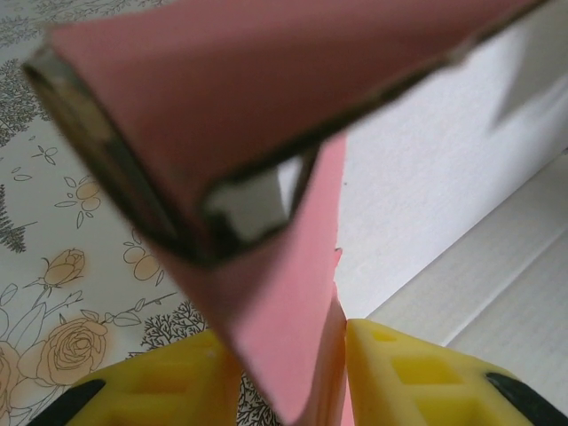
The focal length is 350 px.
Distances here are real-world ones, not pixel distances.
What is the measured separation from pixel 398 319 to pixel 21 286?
0.552 feet

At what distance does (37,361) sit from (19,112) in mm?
164

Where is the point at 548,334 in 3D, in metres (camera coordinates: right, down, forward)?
(0.106, 0.049, 0.138)

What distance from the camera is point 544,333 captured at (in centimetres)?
13.8

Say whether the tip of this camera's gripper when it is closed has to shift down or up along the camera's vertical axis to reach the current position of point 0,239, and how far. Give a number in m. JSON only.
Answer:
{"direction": "up", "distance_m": 0.022}

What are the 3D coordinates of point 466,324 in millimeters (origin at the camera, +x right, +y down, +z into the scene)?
(74, 46, 141)

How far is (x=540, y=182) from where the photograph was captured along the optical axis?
0.583ft

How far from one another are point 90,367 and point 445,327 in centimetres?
14.4

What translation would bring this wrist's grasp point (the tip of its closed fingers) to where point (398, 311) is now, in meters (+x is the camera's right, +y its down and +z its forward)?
(0.045, 0.007, 0.051)

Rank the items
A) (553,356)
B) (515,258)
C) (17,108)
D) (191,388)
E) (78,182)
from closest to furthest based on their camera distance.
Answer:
(191,388) < (553,356) < (515,258) < (78,182) < (17,108)

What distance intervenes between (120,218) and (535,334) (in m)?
0.193

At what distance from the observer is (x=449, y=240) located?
154 millimetres

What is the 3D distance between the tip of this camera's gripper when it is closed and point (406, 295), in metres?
0.074

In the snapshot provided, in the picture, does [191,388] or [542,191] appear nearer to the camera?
[191,388]

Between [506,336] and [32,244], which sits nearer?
[506,336]

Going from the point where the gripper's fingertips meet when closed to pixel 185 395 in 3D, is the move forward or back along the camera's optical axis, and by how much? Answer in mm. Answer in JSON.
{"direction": "back", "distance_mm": 35}

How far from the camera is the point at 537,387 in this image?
0.128m

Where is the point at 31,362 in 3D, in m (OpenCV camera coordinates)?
(-0.103, 0.060, 0.138)

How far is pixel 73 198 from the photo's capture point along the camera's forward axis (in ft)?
0.595

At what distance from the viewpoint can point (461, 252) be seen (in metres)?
0.158

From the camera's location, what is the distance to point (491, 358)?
5.27 inches

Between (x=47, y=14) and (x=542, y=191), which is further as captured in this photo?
(x=47, y=14)

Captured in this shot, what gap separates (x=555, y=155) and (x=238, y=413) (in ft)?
0.656

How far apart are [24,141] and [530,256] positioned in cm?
28.0

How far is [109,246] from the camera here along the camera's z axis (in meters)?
0.166

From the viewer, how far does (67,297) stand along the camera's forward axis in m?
0.152

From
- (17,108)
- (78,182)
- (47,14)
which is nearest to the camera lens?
(78,182)
